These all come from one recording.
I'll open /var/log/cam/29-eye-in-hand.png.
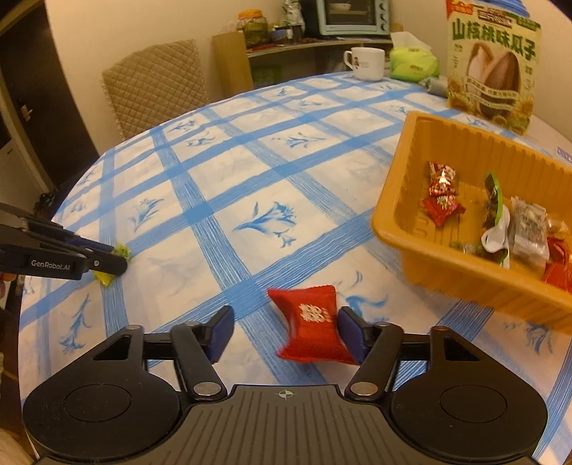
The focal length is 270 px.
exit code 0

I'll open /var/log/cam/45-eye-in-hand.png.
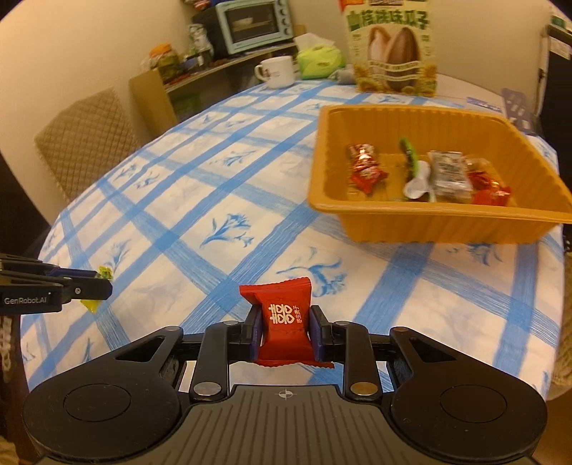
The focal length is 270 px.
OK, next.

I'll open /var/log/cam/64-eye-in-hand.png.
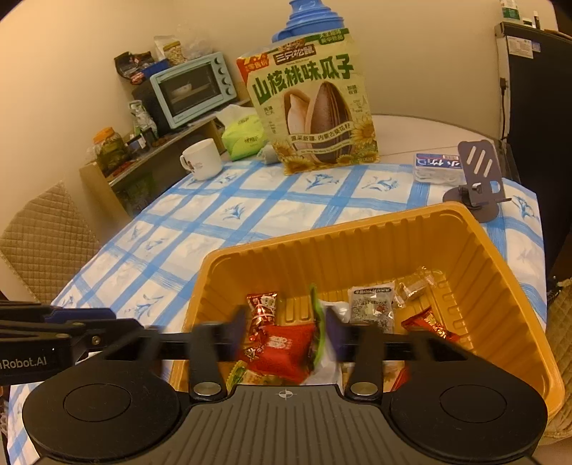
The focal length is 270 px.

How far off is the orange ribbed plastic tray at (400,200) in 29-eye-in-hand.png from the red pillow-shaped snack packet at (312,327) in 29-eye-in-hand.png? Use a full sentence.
As the crow flies, the red pillow-shaped snack packet at (312,327) in 29-eye-in-hand.png to the orange ribbed plastic tray at (400,200) in 29-eye-in-hand.png is 9.8 cm.
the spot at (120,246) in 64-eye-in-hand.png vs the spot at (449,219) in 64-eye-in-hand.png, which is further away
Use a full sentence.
Ranking the spot at (120,246) in 64-eye-in-hand.png and the spot at (449,219) in 64-eye-in-hand.png by depth, the farther comes out as the spot at (120,246) in 64-eye-in-hand.png.
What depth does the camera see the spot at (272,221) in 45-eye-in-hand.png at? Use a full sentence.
Measured from the camera, the spot at (272,221) in 45-eye-in-hand.png is 28.5 cm away.
